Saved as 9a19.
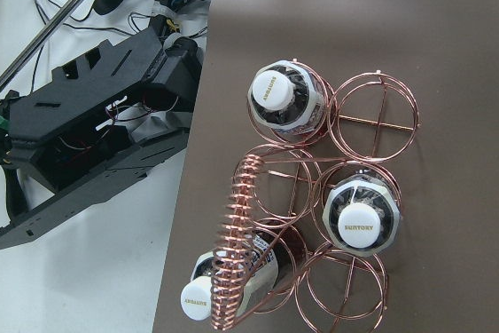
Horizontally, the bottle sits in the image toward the right.
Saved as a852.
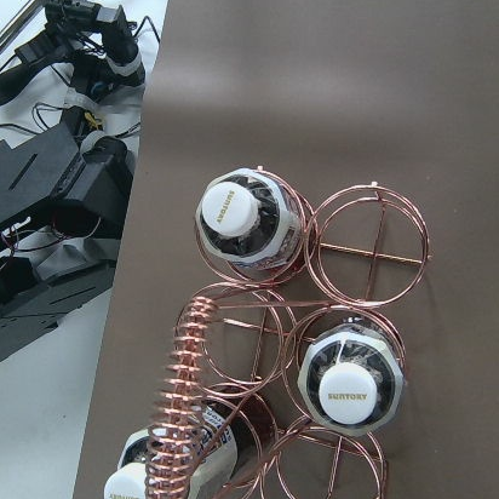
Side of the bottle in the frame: right.
